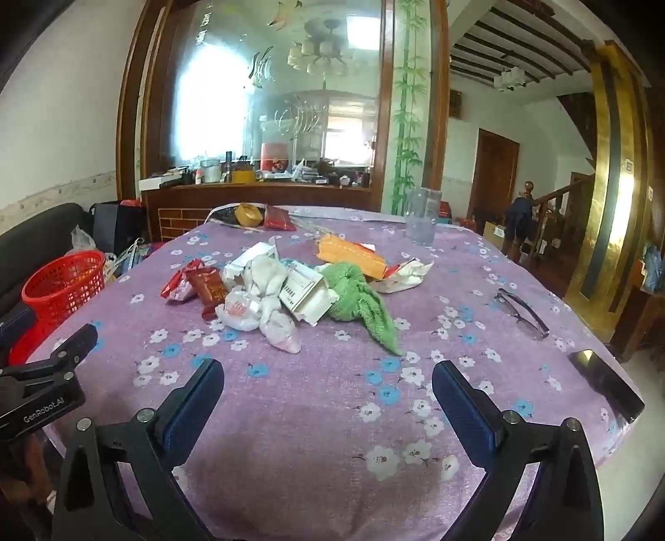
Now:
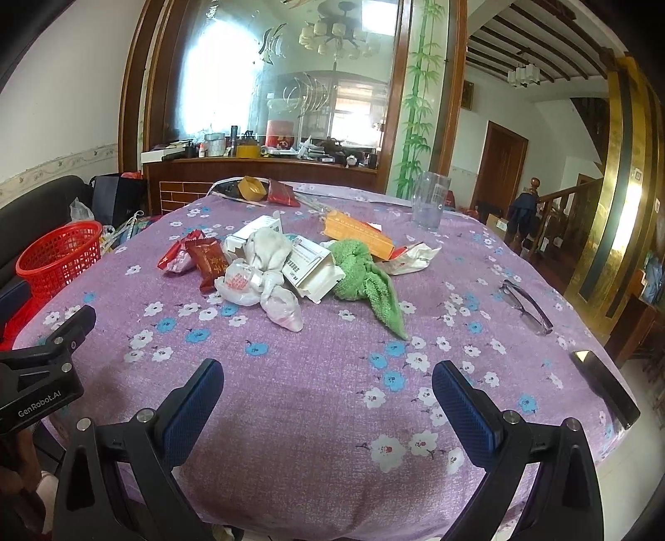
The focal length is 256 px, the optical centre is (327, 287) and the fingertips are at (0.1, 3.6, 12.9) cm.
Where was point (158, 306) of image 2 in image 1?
[163, 333]
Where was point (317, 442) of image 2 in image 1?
[316, 455]
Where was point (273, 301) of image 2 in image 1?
[272, 325]
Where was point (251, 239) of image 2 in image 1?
[248, 267]
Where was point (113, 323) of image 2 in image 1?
[121, 350]
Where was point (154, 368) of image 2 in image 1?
[162, 391]
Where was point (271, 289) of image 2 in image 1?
[269, 314]
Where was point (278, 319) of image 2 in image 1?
[277, 342]
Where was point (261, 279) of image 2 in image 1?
[259, 305]
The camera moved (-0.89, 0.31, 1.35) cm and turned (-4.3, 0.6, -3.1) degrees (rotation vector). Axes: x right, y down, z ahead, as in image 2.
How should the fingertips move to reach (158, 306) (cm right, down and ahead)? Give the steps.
Same point in image 1: (163, 333)
Lens distortion: too large to triangulate
Depth by eye ≈ 23.6 cm
Right of the camera ≈ -18.6 cm
Down from the camera ≈ 2.1 cm
From the fingertips = (right, down, depth) − fingertips = (-18.6, 2.1, 23.6) − (0.1, 3.6, 12.9) = (-18.7, -1.5, 10.7) cm
Would closing now pinch that exact spot? no
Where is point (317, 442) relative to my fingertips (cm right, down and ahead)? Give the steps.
Same point in image 1: (316, 455)
Lens distortion: too large to triangulate
Depth by eye ≈ 14.1 cm
Right of the camera ≈ -0.6 cm
Down from the camera ≈ 9.9 cm
From the fingertips = (right, down, depth) − fingertips = (-0.6, 9.9, 14.1) − (0.1, 3.6, 12.9) = (-0.7, 6.3, 1.2) cm
Would closing now pinch that exact spot? no
